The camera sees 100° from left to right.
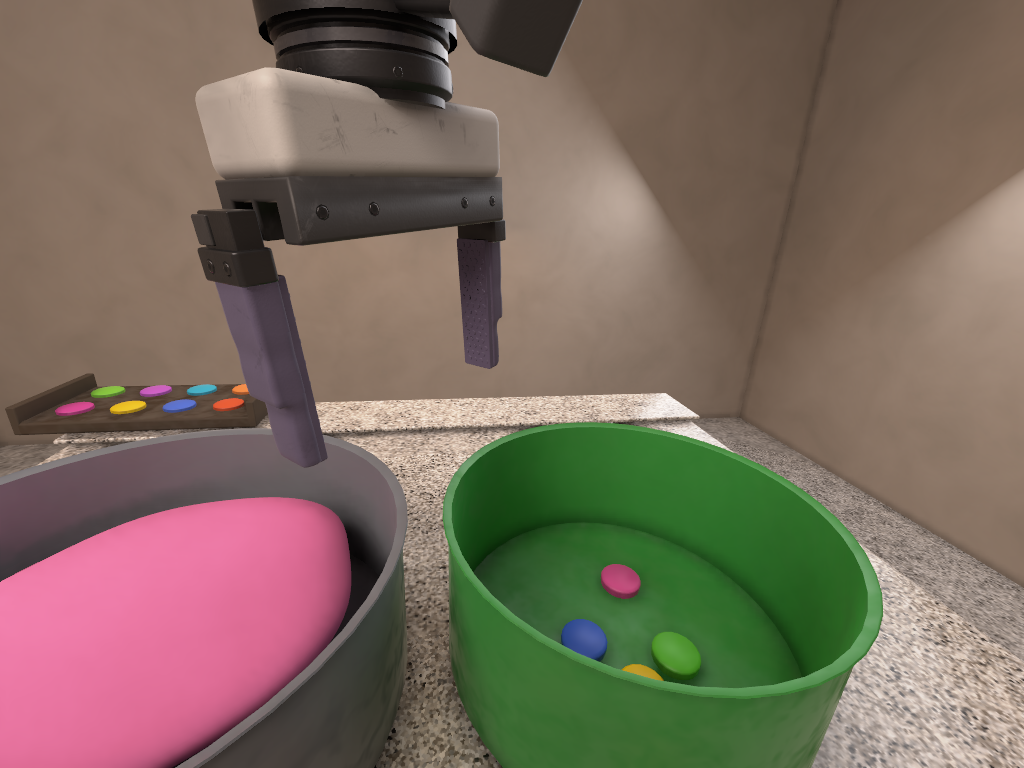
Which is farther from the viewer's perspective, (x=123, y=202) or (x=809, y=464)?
(x=809, y=464)

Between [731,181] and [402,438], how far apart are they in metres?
2.71

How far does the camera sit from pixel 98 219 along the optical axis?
2.21 m

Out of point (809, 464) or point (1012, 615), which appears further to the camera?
point (809, 464)

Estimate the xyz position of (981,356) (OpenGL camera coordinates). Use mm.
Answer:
(2051, 120, -1883)

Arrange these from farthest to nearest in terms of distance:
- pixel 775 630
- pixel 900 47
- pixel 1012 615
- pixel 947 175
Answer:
1. pixel 900 47
2. pixel 947 175
3. pixel 1012 615
4. pixel 775 630

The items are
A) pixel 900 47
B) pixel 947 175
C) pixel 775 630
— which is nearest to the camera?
pixel 775 630

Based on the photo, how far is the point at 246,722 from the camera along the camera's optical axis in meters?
0.30

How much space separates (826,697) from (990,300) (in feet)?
7.84

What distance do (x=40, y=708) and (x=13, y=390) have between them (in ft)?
10.21

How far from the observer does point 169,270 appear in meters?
2.34

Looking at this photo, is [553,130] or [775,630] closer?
[775,630]

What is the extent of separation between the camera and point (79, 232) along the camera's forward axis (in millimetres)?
2211

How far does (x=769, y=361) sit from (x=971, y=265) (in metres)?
1.22

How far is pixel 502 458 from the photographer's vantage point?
739 millimetres

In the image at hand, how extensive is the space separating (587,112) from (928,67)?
5.281 feet

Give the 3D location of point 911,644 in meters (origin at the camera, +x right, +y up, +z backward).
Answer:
(0.600, -0.391, -0.647)

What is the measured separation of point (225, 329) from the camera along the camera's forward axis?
97.95 inches

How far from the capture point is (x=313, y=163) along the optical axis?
13.3cm

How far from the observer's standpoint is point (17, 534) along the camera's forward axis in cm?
58.0

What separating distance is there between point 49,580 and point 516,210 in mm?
2493

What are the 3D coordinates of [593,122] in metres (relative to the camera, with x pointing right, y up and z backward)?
(0.469, 1.506, -2.481)

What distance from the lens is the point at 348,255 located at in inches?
97.53
